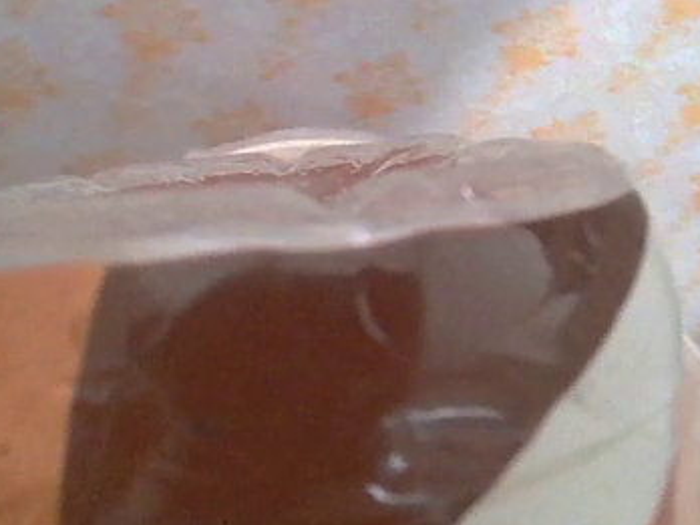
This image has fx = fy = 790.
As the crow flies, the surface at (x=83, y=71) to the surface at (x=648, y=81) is 35.0 centimeters.
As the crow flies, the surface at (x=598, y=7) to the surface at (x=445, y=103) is 10.2 centimeters.
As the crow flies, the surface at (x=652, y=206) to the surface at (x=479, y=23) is 23.2 centimeters.
